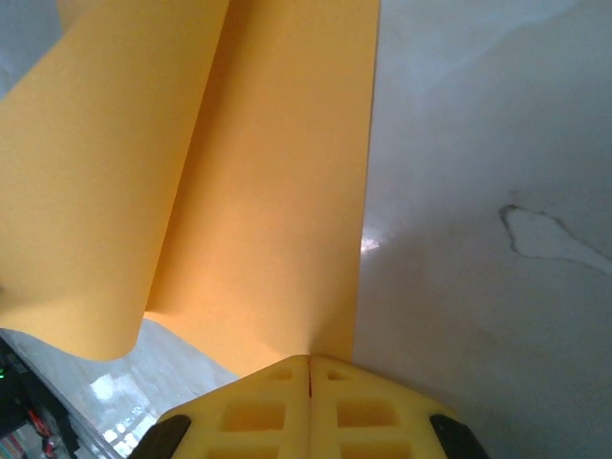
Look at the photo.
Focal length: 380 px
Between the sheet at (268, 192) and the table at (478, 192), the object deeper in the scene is the sheet.
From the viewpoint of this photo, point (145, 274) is 0.106 m away.
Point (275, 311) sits 0.094 m from the camera.
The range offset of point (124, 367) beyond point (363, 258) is 0.111 m.
